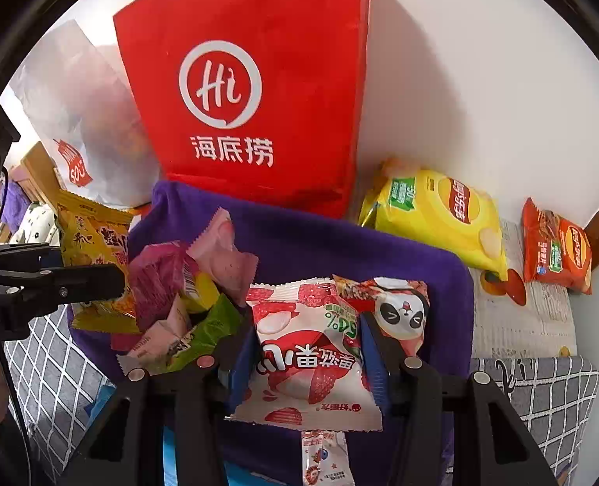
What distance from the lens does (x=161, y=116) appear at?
194 millimetres

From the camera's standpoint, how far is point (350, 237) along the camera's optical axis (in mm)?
212

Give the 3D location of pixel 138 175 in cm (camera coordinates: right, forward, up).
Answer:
(-21.8, 26.5, 9.4)

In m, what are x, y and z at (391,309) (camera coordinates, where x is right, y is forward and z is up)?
(0.059, 0.142, -0.042)

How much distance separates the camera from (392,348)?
0.081 m

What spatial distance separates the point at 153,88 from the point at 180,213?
5.69 inches

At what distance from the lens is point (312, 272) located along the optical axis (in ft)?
0.703

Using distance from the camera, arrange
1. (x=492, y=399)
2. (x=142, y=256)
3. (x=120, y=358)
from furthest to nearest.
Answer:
1. (x=142, y=256)
2. (x=120, y=358)
3. (x=492, y=399)

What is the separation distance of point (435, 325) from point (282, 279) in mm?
139

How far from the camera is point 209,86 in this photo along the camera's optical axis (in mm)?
159

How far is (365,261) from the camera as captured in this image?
0.210 metres

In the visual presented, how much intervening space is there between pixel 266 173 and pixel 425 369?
19.9 centimetres

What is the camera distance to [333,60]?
0.394 feet

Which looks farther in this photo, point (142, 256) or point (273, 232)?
point (273, 232)

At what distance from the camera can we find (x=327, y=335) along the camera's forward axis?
0.093 meters

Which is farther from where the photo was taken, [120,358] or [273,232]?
[273,232]

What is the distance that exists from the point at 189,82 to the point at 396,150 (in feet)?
0.795

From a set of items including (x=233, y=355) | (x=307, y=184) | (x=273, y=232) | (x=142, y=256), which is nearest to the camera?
(x=233, y=355)

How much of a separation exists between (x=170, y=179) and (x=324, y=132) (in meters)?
0.203

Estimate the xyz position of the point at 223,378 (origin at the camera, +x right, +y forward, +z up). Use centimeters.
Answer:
(-2.6, 6.8, -4.4)

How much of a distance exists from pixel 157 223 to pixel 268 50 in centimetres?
21.1

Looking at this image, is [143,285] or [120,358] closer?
[120,358]

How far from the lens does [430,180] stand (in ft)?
0.769
